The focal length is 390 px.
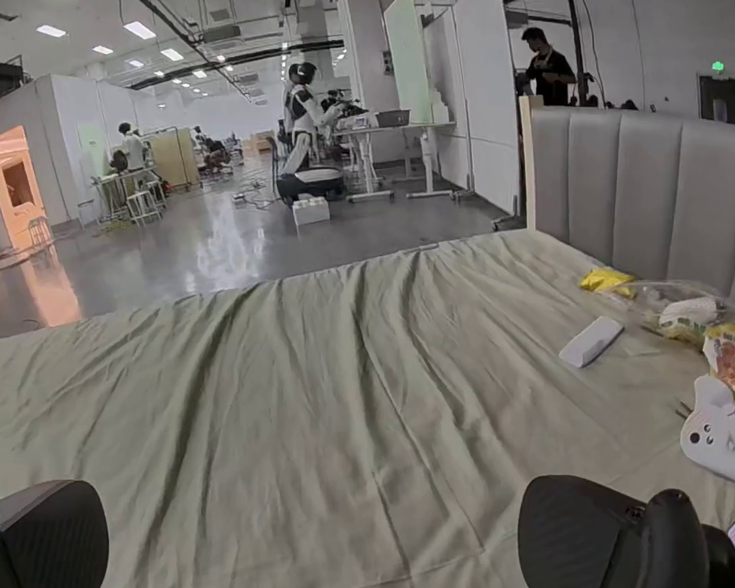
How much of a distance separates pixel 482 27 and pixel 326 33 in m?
4.80

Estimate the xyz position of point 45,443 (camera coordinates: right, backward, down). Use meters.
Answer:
(-0.507, -0.440, 0.243)

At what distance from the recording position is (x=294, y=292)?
87.5 centimetres

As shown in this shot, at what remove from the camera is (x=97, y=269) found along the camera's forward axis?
3259mm

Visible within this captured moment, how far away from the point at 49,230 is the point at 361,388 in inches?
285.04

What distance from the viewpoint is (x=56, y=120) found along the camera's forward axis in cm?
468.8

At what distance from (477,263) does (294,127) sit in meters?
3.47

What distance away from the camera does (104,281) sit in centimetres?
290.6

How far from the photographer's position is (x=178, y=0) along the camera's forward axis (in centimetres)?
528.8

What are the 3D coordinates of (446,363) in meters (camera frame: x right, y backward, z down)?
(0.122, -0.582, 0.105)

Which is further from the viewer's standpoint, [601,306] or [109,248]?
[109,248]

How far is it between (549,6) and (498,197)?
710.2 cm

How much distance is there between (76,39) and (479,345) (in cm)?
822.5

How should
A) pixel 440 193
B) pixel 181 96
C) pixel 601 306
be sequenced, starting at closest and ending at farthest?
1. pixel 601 306
2. pixel 440 193
3. pixel 181 96

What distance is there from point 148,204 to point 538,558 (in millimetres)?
6187

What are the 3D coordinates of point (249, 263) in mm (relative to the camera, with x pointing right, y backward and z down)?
(-856, -2733, -228)

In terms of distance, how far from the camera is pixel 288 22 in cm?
587.7

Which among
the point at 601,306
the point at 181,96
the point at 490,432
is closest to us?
the point at 490,432

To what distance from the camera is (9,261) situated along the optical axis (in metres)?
4.30

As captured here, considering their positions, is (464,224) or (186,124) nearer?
(464,224)

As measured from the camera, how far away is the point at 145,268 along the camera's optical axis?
9.999 ft

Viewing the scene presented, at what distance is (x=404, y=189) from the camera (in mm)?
4234
